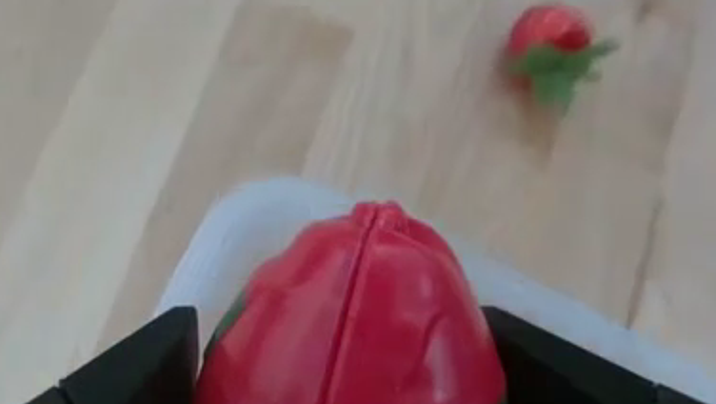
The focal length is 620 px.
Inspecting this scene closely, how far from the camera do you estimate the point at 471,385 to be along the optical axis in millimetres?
84

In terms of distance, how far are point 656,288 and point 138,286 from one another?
203mm

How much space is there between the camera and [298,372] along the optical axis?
0.261 feet

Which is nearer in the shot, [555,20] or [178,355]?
[178,355]

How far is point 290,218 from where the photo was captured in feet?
0.630

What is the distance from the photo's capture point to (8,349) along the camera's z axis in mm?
205

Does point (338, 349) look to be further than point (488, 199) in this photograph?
No

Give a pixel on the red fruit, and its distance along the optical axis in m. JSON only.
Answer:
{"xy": [347, 387], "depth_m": 0.078}

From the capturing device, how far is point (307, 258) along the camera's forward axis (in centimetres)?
8.8

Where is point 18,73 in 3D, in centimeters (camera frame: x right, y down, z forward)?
(-13.4, -5.1, 23.0)

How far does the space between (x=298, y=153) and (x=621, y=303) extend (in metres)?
0.140

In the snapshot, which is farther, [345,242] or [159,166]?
[159,166]

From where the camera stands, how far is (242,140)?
0.790 feet

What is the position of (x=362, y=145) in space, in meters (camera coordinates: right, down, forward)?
(0.001, -0.022, 0.249)

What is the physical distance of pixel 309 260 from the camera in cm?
8.8

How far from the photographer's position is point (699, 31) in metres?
0.292

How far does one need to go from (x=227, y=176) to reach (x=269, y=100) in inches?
1.41

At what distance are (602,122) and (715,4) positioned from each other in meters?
0.083
